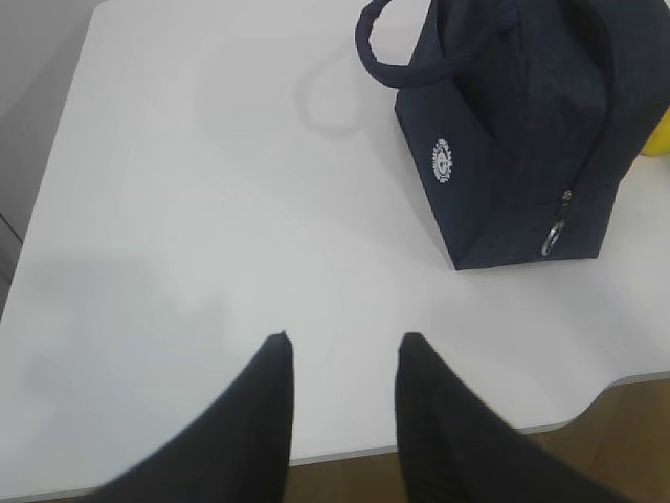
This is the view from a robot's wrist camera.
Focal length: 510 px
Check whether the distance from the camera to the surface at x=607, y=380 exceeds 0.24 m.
yes
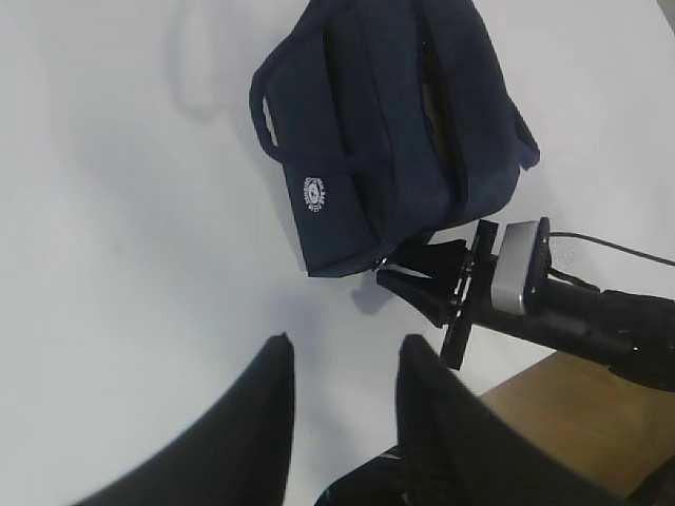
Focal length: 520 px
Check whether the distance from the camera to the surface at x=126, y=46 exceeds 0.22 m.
yes
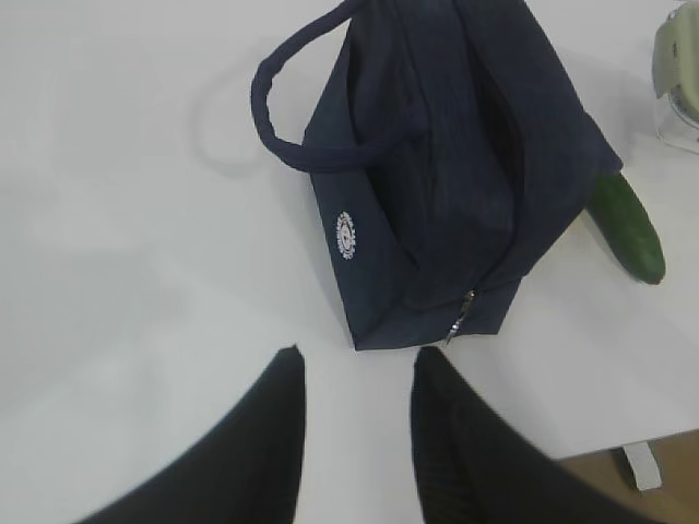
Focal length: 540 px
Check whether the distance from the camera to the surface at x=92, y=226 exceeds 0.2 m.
yes
